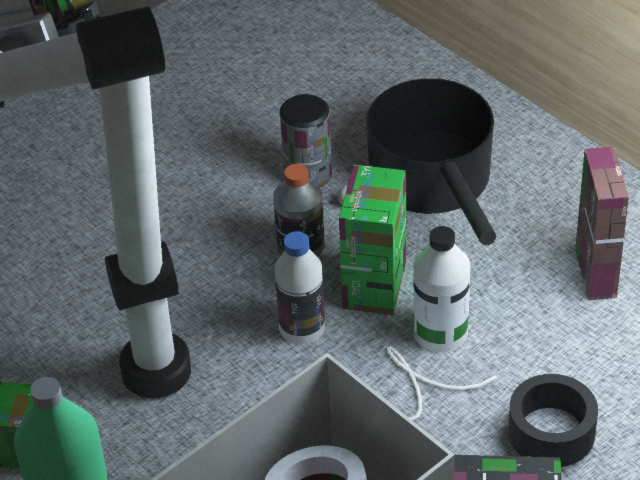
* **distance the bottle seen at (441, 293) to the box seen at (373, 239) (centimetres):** 11
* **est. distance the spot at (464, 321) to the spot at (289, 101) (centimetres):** 40
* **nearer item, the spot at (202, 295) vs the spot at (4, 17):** spot at (202, 295)
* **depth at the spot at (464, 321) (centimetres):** 223
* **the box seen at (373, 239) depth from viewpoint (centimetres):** 220
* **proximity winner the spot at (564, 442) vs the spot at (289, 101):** spot at (564, 442)
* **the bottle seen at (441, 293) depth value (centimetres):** 217
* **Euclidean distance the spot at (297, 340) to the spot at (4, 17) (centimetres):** 161
